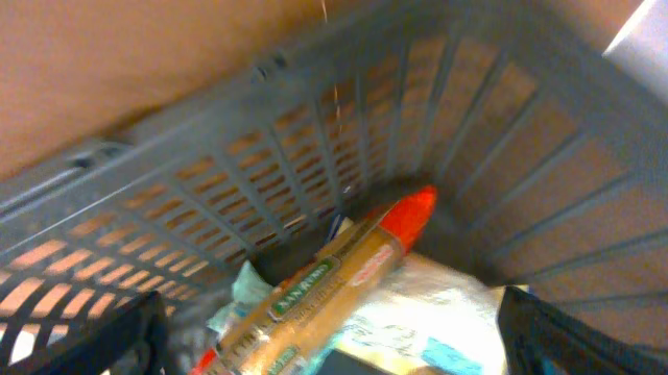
Say the move that gets the fingers lined up with the dark grey plastic lattice basket located at (451, 92). Measure in mm.
=> 96 millimeters right; 21 millimeters up
Project the fingertip-to-dark grey plastic lattice basket located at (451, 92) vector onto the approach axis: how long is it in mm?
=> 215 millimeters
